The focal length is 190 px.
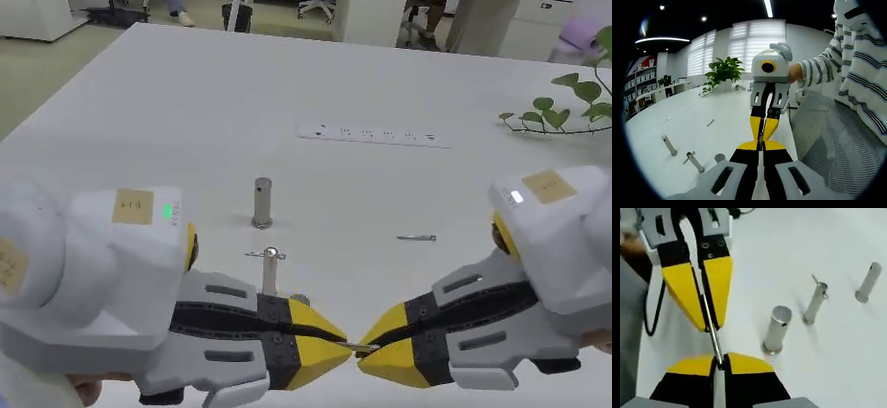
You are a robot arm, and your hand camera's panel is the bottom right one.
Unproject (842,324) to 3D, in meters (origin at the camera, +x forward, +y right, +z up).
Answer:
(0.250, 0.126, -0.027)

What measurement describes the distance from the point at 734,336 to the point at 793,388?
0.094 meters

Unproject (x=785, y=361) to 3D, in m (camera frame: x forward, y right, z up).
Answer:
(0.214, 0.038, -0.063)

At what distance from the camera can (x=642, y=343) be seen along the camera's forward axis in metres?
0.209

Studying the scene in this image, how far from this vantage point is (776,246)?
1.188ft

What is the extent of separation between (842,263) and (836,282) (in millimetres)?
63

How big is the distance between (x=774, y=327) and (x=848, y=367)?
11.7 cm

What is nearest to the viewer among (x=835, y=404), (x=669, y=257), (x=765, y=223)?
(x=669, y=257)

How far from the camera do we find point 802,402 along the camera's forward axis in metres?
0.065

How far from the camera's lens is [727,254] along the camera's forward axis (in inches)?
5.09

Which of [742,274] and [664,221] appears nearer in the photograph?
[664,221]

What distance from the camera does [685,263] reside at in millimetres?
118

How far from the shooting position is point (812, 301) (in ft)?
0.731

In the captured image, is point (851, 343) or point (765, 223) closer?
point (851, 343)

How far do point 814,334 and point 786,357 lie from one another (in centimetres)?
5.0

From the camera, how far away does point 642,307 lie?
25.3cm

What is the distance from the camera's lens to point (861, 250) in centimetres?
37.7

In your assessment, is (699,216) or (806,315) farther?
(806,315)

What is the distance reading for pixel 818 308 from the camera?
0.750ft

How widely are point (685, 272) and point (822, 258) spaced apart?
29.9 cm

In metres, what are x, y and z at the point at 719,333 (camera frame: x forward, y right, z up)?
(0.231, -0.041, -0.033)

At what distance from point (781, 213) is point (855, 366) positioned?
1.388 ft

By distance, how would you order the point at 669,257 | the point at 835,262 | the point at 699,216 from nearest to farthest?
1. the point at 669,257
2. the point at 699,216
3. the point at 835,262
